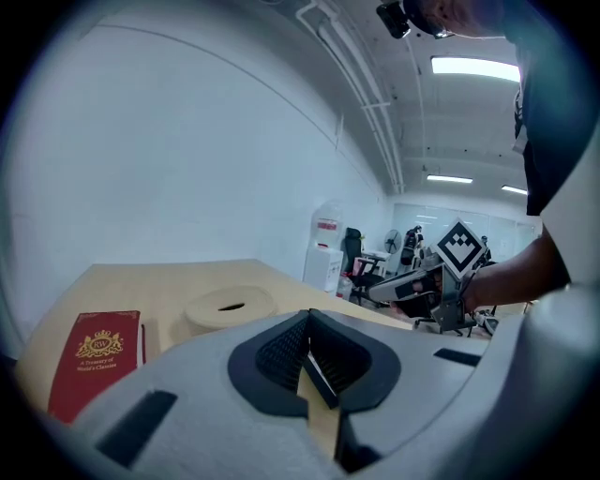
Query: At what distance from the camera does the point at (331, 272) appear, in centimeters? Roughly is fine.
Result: 140
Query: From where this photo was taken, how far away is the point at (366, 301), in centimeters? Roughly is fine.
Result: 215
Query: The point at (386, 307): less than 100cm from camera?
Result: no
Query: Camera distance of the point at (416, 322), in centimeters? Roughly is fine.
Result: 147
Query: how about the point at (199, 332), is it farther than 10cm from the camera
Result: yes
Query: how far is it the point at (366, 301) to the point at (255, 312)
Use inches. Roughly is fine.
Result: 92
